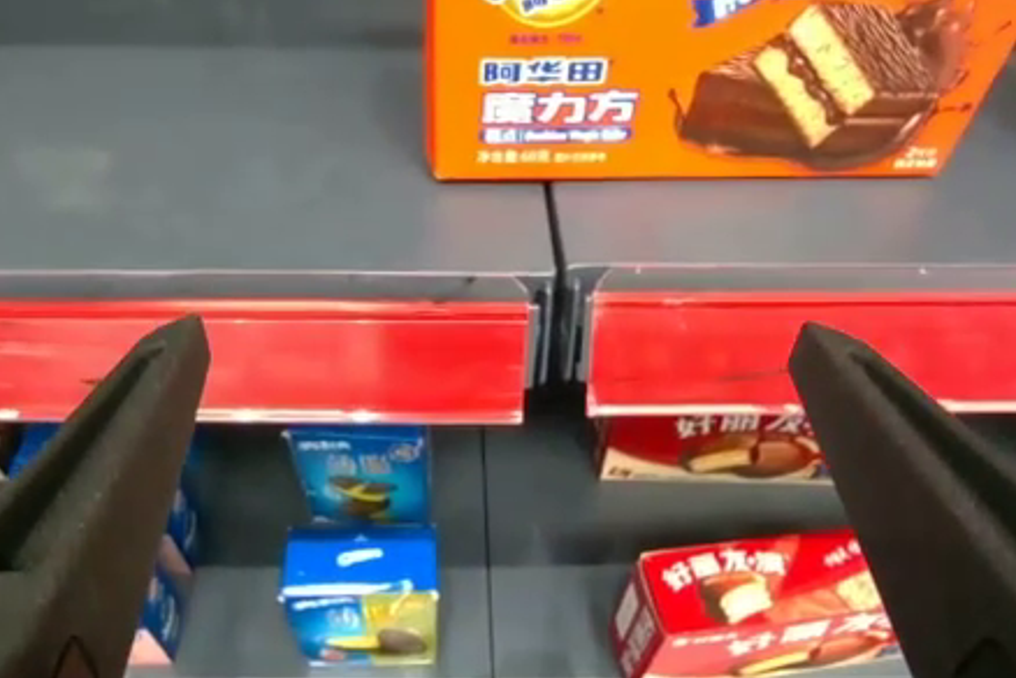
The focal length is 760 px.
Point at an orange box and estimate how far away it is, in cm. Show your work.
Pixel: (734, 54)
Edge pixels: (425, 65), (1003, 65)
Size in the image = 1003 - 425 = 578 px
Actual size ~ 17.3 cm
Distance from the camera = focal length * actual size / size in the image = 760 * 17.3 / 578 = 22.7 cm
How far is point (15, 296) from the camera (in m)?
0.236
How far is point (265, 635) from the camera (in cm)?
59.2
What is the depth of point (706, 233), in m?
0.242
